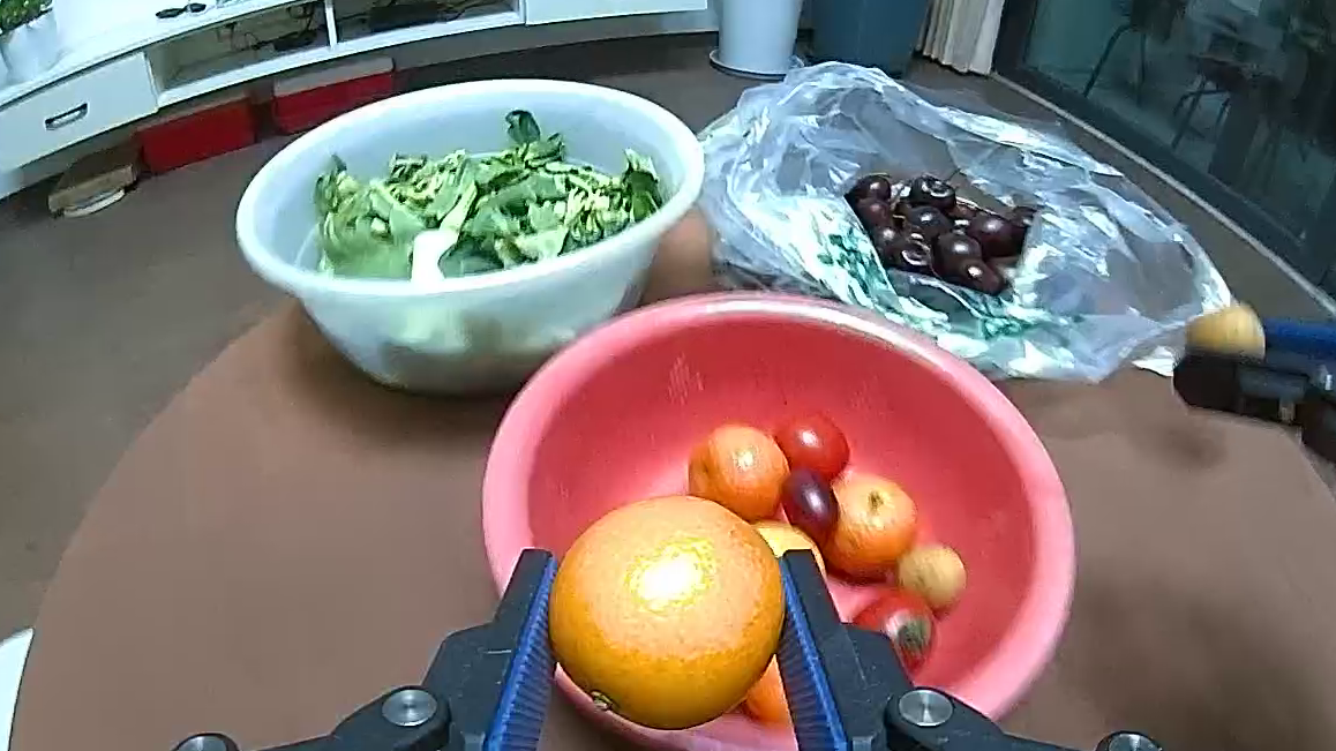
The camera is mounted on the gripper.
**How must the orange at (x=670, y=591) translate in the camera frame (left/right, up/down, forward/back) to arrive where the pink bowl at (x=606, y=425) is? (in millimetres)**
left 23 millimetres, up 15 millimetres, forward 174 millimetres

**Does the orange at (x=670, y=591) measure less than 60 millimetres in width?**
yes

